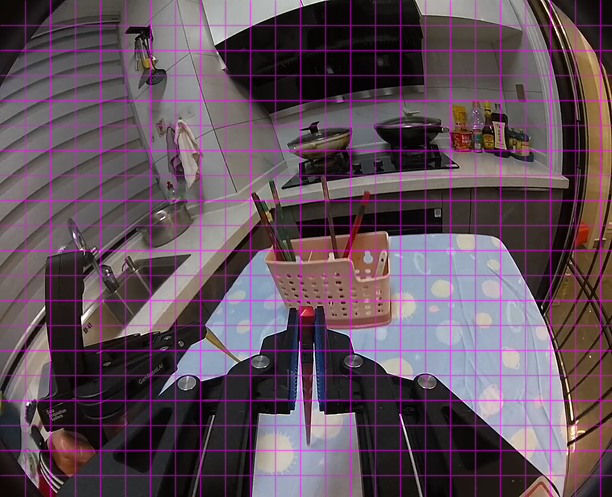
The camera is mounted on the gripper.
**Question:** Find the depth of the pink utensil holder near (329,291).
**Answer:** 35.4 cm

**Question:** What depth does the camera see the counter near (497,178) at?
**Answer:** 60.9 cm

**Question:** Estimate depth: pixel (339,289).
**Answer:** 34.9 cm

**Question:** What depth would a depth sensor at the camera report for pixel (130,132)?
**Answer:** 82.5 cm

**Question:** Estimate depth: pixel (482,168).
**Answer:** 69.7 cm

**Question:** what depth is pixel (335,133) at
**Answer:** 95.6 cm

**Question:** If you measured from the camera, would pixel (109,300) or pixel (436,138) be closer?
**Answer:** pixel (109,300)

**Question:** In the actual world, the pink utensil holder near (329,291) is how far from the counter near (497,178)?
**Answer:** 76.6 cm

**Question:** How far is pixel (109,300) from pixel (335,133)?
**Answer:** 117.9 cm

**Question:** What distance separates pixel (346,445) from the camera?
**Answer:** 22.5 cm

